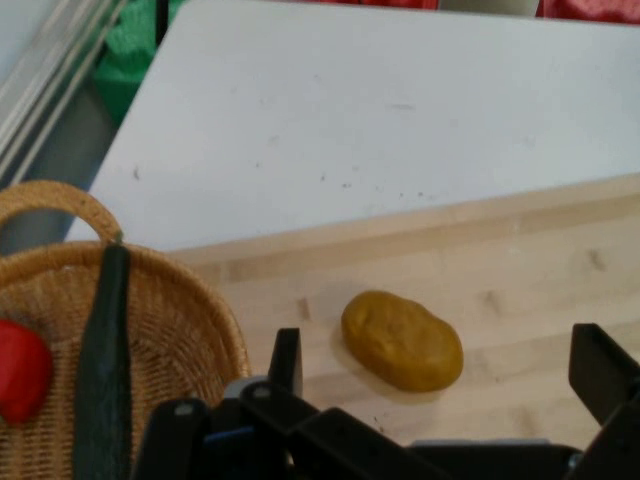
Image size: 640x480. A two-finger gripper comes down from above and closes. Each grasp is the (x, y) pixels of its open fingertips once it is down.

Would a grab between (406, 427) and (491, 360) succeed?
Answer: No

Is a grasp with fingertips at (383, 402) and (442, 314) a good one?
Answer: Yes

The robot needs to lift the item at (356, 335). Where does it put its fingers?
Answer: [[361, 387], [428, 306]]

